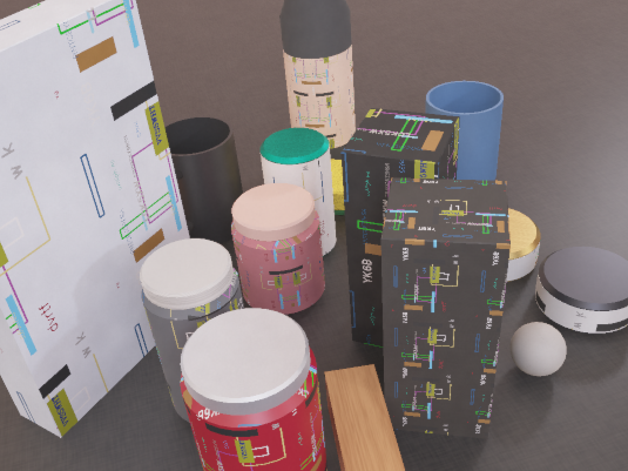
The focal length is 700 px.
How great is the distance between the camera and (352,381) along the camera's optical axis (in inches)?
20.77

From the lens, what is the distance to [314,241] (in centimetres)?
61.6

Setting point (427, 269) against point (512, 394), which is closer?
point (427, 269)

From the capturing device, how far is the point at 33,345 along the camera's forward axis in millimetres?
502

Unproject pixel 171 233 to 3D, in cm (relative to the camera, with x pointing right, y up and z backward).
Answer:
(-12.4, 0.2, -60.8)

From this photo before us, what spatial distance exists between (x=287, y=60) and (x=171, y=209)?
0.256 m

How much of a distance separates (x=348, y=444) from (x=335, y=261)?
255 mm

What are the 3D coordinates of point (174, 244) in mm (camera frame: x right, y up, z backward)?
(-103, -7, -513)

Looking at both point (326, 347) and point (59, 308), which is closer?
point (59, 308)

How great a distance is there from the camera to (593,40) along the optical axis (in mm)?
1097

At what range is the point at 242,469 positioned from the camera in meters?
0.438

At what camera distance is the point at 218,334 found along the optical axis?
0.449m

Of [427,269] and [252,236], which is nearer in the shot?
[427,269]

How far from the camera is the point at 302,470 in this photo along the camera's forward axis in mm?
457

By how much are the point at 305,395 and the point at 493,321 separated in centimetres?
13.0

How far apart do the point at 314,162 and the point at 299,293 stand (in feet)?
0.393

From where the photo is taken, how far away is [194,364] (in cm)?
42.9
